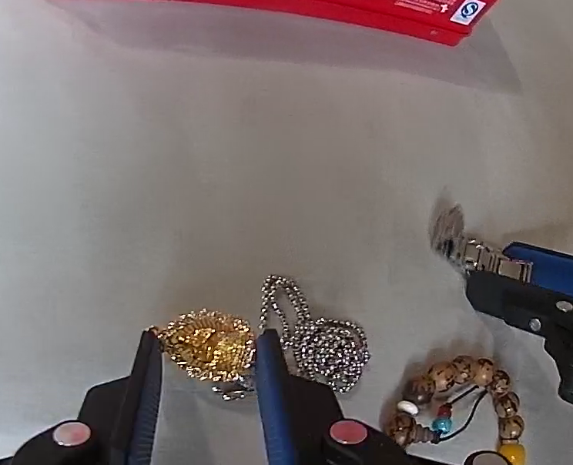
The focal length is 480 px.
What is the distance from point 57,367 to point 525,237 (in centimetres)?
22.1

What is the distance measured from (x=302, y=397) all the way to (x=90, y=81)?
0.14 meters

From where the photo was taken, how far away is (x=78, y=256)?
138 millimetres

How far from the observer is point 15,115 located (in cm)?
14.5

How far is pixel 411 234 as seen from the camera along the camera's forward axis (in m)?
0.19

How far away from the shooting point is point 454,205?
0.21 meters

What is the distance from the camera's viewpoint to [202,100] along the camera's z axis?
0.583 feet

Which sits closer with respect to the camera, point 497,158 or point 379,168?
point 379,168

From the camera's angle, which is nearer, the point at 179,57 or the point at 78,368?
the point at 78,368

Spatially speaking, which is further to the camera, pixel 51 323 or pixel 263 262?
pixel 263 262

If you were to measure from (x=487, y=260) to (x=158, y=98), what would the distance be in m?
0.15

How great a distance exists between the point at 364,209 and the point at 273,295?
0.06 meters

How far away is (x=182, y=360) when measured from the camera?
12.2cm

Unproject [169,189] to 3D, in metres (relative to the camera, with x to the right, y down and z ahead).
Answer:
(-0.040, -0.015, 0.159)

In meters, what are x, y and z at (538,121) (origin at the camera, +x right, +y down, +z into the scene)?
(0.168, -0.070, 0.274)

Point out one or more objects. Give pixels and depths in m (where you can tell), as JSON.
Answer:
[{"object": "silver ball chain", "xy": [320, 342]}, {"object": "watch", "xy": [463, 242], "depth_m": 0.202}, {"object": "wooden bead bracelet", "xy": [459, 407]}, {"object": "gold chain", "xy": [209, 351]}]

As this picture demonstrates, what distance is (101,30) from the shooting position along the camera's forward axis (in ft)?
0.56

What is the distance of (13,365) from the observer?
4.67 inches
